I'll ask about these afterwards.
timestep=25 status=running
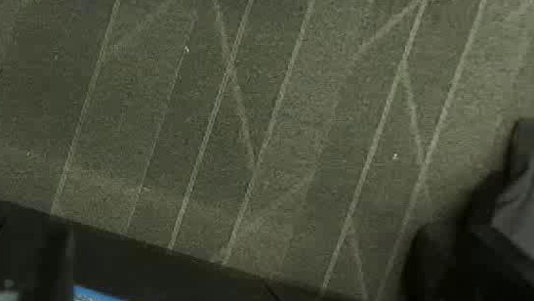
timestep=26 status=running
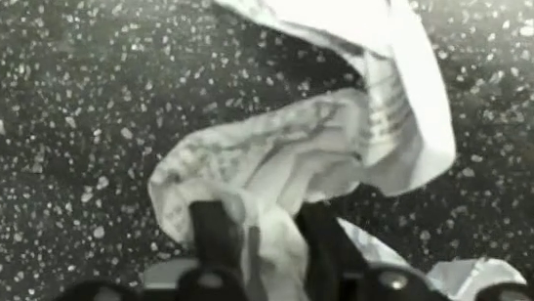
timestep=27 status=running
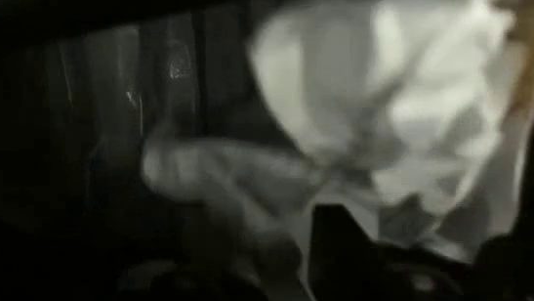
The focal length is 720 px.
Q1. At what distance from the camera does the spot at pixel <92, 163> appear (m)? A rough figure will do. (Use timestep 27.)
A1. The spot at pixel <92, 163> appears at a camera distance of 0.4 meters.

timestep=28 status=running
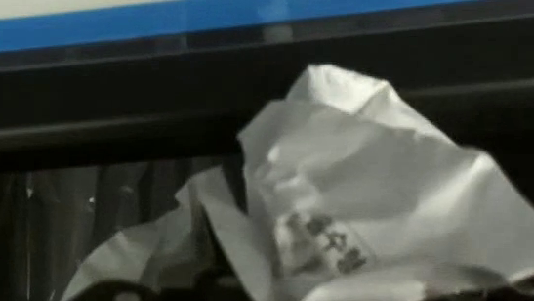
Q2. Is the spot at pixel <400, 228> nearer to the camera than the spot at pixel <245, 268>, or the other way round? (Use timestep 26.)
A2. Between the spot at pixel <245, 268> and the spot at pixel <400, 228>, the lens is nearest to the spot at pixel <245, 268>.

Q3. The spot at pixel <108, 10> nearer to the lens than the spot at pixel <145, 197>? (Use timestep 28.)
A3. Yep

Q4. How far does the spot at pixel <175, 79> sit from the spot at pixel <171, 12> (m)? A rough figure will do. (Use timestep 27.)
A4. Going straight from the spot at pixel <171, 12> to the spot at pixel <175, 79> covers 0.4 meters.

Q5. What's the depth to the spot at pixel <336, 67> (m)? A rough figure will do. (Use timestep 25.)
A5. The photo places the spot at pixel <336, 67> at a depth of 1.4 meters.

